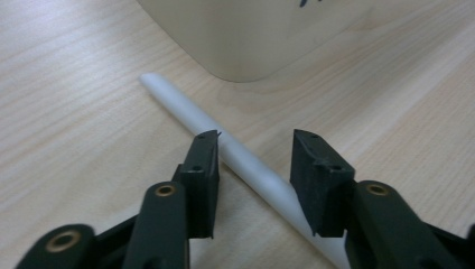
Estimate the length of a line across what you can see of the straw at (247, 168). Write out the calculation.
Real span: about 1.2 cm
Edges: (239, 178), (258, 158)
Span in pixels = sqrt((258 - 239)^2 + (178 - 158)^2) = 28 px
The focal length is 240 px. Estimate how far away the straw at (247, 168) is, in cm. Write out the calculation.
Depth = focal length * real span / span in pixels = 240 * 1.2 / 28 = 10.3 cm
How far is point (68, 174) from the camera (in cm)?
11.2
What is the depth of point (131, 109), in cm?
13.1
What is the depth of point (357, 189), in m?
0.07
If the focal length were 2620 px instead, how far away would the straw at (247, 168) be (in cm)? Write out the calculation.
Depth = focal length * real span / span in pixels = 2620 * 1.2 / 28 = 112.3 cm
